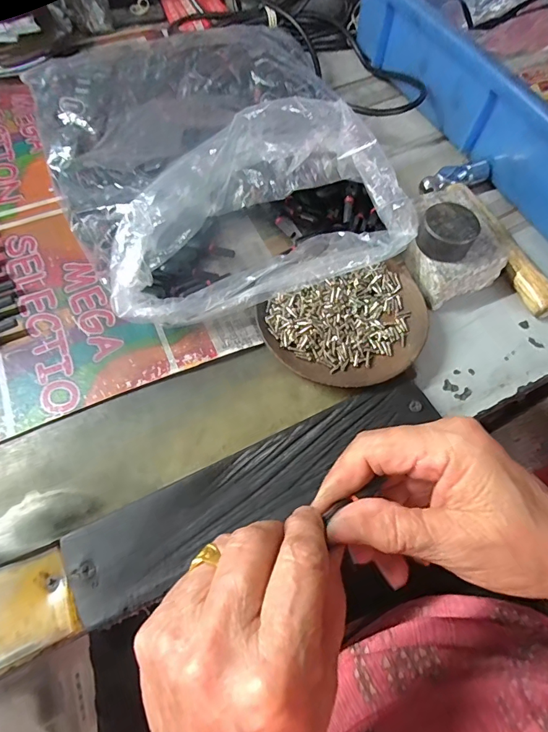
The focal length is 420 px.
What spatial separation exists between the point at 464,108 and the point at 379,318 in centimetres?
22.2

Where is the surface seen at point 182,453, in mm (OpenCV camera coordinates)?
(-56, 53, 257)

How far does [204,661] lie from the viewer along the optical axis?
13.3cm

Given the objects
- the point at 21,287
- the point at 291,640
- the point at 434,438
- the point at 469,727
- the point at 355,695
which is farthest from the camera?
the point at 21,287

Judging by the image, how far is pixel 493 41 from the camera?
1.462 feet

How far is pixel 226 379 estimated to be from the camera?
279 millimetres

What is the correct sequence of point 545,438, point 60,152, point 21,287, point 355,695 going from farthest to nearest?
point 545,438 → point 60,152 → point 21,287 → point 355,695

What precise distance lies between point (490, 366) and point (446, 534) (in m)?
0.160

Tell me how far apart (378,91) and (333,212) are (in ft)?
0.636

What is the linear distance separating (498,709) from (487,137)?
400 mm

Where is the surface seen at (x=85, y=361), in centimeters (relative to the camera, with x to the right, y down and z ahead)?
(-12.6, -0.3, 28.1)

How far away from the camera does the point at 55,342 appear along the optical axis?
0.945ft

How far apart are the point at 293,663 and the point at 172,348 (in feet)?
0.661

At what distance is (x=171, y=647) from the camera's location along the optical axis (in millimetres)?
145

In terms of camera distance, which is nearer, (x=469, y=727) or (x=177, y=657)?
(x=177, y=657)

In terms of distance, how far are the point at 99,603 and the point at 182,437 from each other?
95mm

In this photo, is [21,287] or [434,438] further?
[21,287]

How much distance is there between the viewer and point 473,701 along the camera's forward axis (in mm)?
226

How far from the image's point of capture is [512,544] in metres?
0.169

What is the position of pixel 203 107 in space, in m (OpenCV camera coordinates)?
(-0.060, -0.218, 0.356)

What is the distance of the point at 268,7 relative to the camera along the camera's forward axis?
435mm

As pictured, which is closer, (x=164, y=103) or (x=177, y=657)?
(x=177, y=657)

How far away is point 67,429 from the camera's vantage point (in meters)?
0.261
